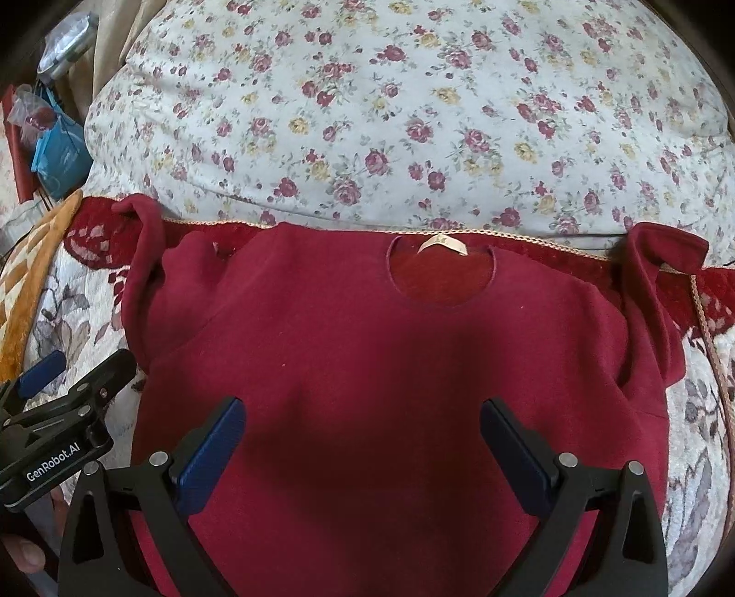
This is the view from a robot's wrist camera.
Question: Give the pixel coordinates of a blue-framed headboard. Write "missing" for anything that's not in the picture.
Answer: missing

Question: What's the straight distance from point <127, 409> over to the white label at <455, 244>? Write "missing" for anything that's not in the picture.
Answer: 325 mm

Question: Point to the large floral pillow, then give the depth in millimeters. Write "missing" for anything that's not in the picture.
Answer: <404, 106>, 246 mm

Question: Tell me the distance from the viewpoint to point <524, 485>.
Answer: 68 mm

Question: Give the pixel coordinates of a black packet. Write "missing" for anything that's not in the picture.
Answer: missing

